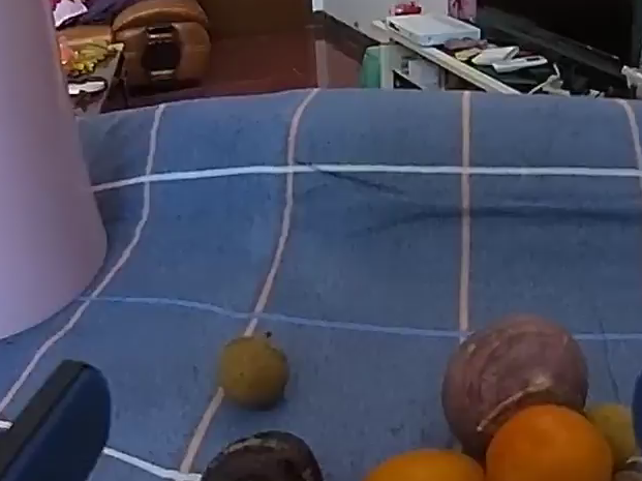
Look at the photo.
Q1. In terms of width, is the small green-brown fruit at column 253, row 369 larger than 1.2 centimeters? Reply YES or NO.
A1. YES.

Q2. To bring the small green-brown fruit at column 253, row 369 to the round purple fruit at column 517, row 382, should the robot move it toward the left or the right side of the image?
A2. Right.

